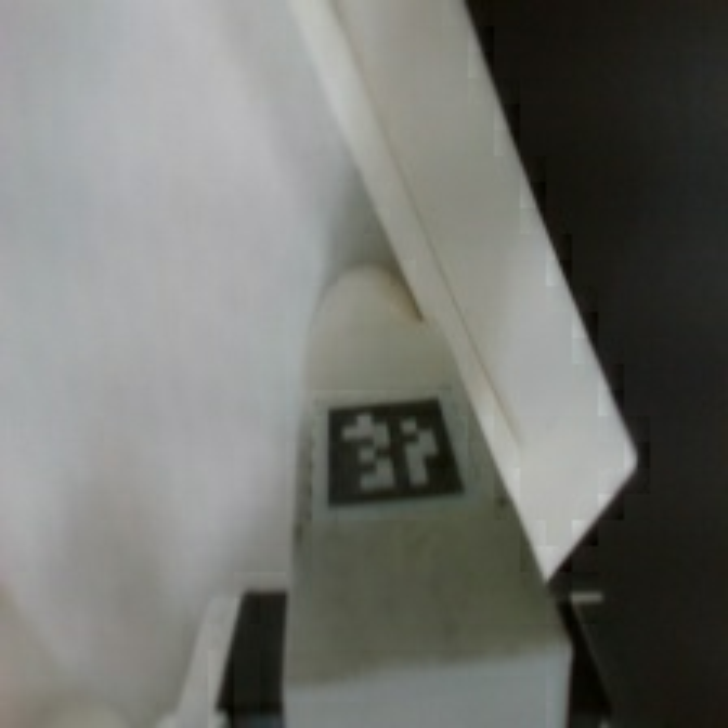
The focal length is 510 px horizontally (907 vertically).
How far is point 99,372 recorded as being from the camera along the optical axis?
0.142m

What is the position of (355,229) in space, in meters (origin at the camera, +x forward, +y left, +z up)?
(0.139, 0.004, 0.020)

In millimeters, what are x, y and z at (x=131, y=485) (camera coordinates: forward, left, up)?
(149, 69, -21)

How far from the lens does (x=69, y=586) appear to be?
153 millimetres

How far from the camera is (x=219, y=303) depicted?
0.141 meters

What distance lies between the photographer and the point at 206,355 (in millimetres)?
143

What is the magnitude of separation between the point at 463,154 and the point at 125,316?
0.093 metres

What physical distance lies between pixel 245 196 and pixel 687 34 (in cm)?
11.9

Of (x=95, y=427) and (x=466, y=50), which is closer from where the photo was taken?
(x=466, y=50)

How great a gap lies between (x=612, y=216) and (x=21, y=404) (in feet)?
0.547

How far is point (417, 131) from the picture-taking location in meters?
0.111

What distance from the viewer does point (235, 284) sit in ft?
0.459

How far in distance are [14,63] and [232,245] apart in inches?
2.25

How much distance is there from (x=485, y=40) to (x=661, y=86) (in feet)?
0.160

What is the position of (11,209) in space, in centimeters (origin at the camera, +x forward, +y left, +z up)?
(13.3, 9.2, 2.2)

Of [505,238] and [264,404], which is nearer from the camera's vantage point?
[505,238]

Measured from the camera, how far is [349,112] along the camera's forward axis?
110mm

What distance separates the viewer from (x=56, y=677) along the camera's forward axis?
0.159 m

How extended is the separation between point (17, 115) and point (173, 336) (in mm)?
48

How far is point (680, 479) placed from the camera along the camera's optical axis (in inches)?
6.38
